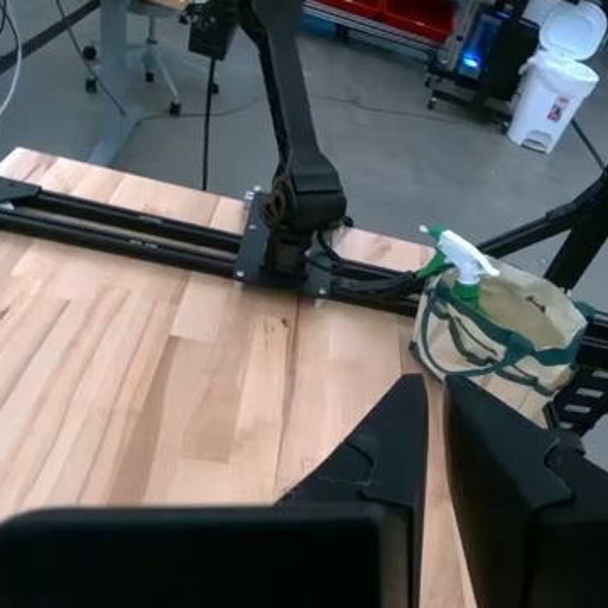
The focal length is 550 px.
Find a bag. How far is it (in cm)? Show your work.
Position in the image: (507, 345)
Edge pixels: (421, 297), (573, 364)
Size in the image = sqrt((573 - 421)**2 + (364 - 297)**2) = 166 px
True size ~ 18.5 cm
Depth = focal length * true size / size in the image = 550 * 18.5 / 166 = 61.3 cm
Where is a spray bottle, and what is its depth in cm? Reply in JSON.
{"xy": [458, 254], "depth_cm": 62.9}
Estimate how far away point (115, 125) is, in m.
2.37
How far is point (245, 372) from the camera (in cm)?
61.0
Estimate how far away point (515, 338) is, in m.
0.57
